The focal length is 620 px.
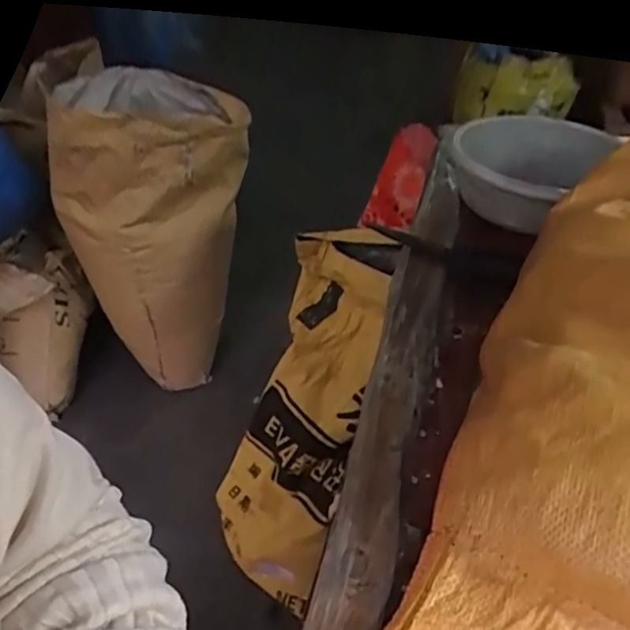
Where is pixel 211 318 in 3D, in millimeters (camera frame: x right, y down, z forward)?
(-245, 8, 1452)

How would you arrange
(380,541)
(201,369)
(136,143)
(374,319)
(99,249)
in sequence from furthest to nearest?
(201,369) > (99,249) > (136,143) > (374,319) > (380,541)

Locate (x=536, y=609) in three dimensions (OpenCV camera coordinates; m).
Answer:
(0.106, 0.140, 0.294)

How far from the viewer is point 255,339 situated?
179.2 centimetres

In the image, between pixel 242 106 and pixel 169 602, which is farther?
pixel 242 106

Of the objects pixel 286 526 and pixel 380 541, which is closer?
pixel 380 541

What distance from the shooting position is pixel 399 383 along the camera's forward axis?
0.491m

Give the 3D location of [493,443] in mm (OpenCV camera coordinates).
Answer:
(102, 74, 354)

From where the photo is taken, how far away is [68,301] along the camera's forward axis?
4.874 ft

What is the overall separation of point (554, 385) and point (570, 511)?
76 mm

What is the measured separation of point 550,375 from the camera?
1.153ft

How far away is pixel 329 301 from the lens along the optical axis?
104.5cm

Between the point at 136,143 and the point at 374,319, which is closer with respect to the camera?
the point at 374,319

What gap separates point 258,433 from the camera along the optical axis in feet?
3.545

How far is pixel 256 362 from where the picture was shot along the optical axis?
5.943ft

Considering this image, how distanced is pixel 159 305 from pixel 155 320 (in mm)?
41

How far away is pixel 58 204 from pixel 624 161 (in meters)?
1.140

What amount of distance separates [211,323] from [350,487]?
3.547 feet

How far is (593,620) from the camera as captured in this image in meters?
0.283

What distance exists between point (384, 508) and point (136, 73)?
4.309 ft

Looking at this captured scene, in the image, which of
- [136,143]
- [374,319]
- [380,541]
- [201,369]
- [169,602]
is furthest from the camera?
[201,369]

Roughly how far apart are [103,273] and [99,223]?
0.143m

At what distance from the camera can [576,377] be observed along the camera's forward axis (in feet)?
1.124
